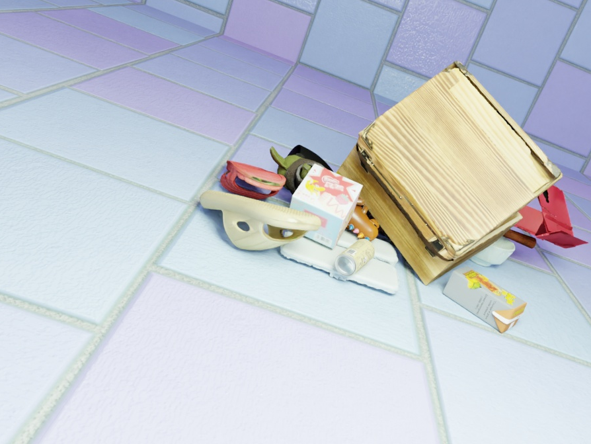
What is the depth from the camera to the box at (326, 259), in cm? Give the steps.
Edge pixels: (279, 247), (398, 281)
Actual size across the line of sight ≈ 21.2 cm
Size in pixels = sqrt((398 - 279)^2 + (281 - 247)^2) = 124 px
Focal length ≈ 610 px
Depth = focal length * actual size / size in pixels = 610 * 21.2 / 124 = 104.3 cm
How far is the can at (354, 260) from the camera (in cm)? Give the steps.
Edge pixels: (336, 272), (371, 243)
Actual size across the line of sight ≈ 7.4 cm
Size in pixels = sqrt((371 - 336)^2 + (272 - 243)^2) = 45 px
Depth = focal length * actual size / size in pixels = 610 * 7.4 / 45 = 100.3 cm
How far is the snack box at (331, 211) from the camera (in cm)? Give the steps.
Edge pixels: (337, 173), (307, 238)
Actual size across the line of sight ≈ 11.8 cm
Size in pixels = sqrt((337 - 307)^2 + (238 - 173)^2) = 72 px
Depth = focal length * actual size / size in pixels = 610 * 11.8 / 72 = 100.0 cm
